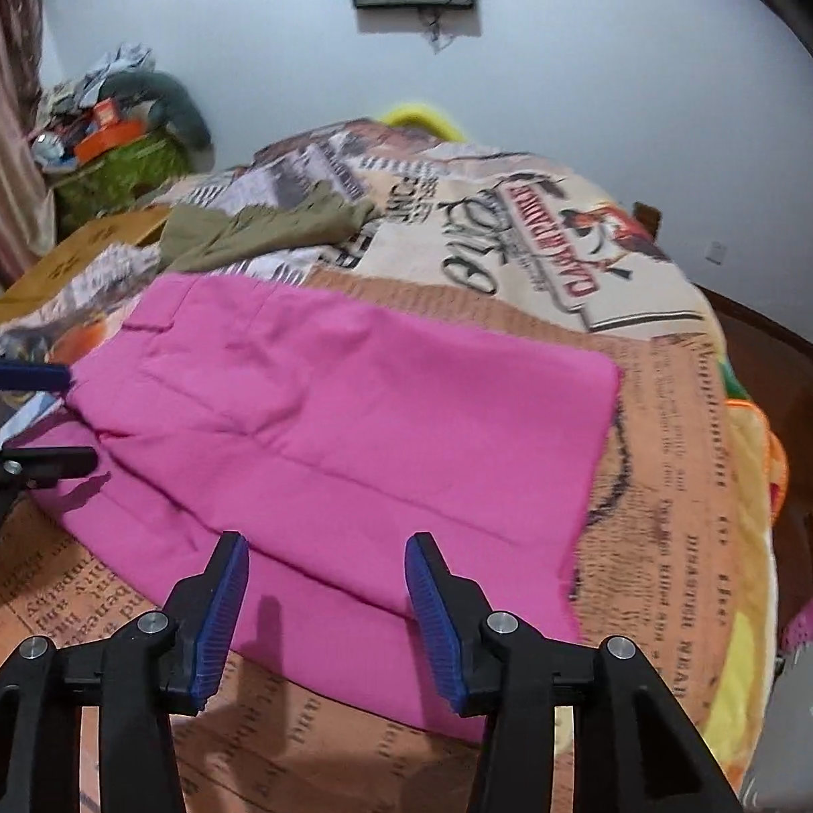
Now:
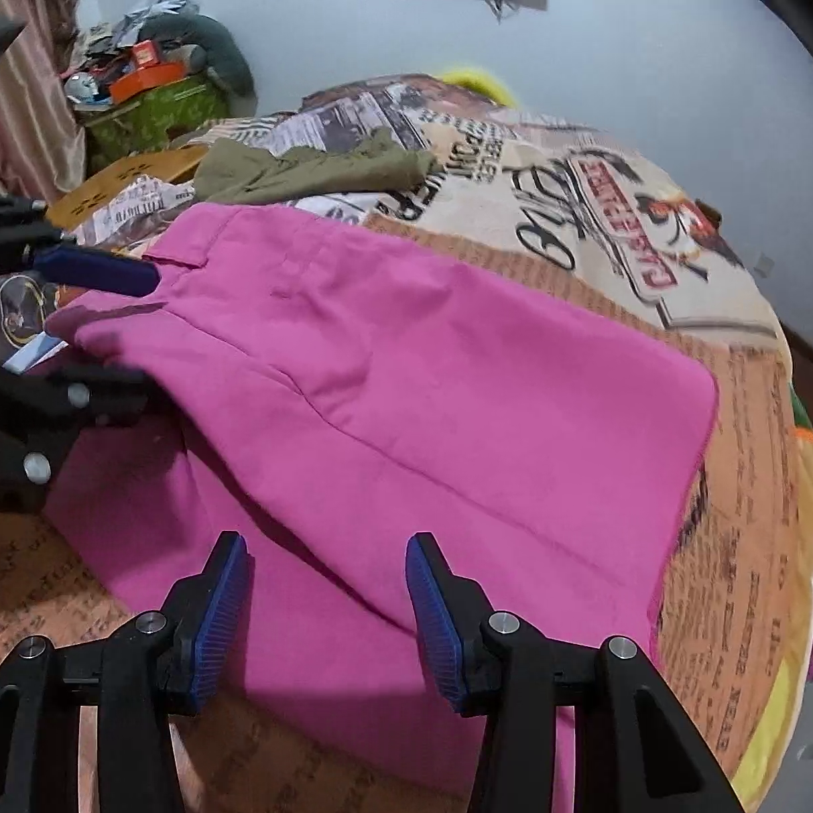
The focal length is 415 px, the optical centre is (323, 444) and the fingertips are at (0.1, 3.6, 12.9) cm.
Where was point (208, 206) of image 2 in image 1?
[170, 276]
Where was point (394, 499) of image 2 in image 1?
[325, 500]
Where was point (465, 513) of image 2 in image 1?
[387, 506]
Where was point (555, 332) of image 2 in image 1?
[461, 356]
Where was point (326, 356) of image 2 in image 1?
[267, 396]
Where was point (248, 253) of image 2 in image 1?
[206, 315]
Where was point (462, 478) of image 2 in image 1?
[383, 478]
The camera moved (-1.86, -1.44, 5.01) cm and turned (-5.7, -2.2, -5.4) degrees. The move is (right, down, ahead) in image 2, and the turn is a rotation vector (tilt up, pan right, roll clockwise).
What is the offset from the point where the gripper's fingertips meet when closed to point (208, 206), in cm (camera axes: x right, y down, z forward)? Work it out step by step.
Match in image 1: (170, 276)
Lens distortion: too large to triangulate
Estimated depth ≈ 23.4 cm
Right of the camera ≈ -7.6 cm
Down from the camera ≈ -15.7 cm
From the fingertips = (right, down, depth) − fingertips = (-7.6, -15.7, 23.4) − (0.1, 3.6, 12.9) = (-7.7, -19.3, 10.5) cm
Between the fingers? no
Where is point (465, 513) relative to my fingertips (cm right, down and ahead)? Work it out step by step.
Match in image 1: (387, 506)
Lens distortion: too large to triangulate
Estimated depth ≈ 13.9 cm
Right of the camera ≈ 5.0 cm
Down from the camera ≈ 2.5 cm
From the fingertips = (right, down, depth) − fingertips = (5.0, 2.5, 13.9) − (0.1, 3.6, 12.9) = (4.9, -1.1, 1.0) cm
Between the fingers? maybe
